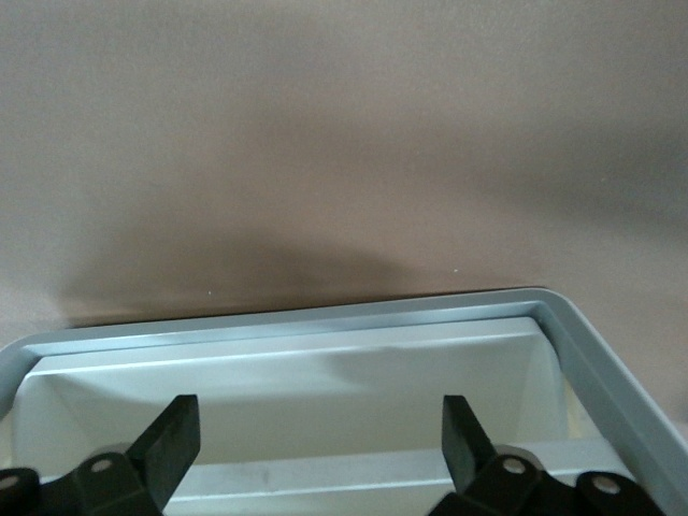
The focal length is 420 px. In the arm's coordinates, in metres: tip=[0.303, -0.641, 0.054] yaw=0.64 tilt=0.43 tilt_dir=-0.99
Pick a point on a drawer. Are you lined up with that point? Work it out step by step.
Drawer: at (323, 320)
Where the gripper would land: (321, 420)
Offset right in the picture ≈ -0.002 m
Offset up in the picture ≈ 0.012 m
Picture right, in the arm's axes = (cos(yaw), sin(yaw)) = (cos(0.64), sin(0.64)) = (0.802, 0.597)
Picture up, in the arm's axes = (-sin(yaw), cos(yaw)) = (-0.597, 0.802)
Move = offset right × picture right + offset up × picture up = -0.002 × (0.802, 0.597) + 0.012 × (-0.597, 0.802) = (-0.009, 0.008) m
Target = tip + move = (0.303, -0.641) + (-0.009, 0.008) = (0.294, -0.633) m
Length of the move = √((-0.009)² + 0.008²) = 0.012 m
Lined up (within 0.02 m)? 0.012 < 0.02, so yes
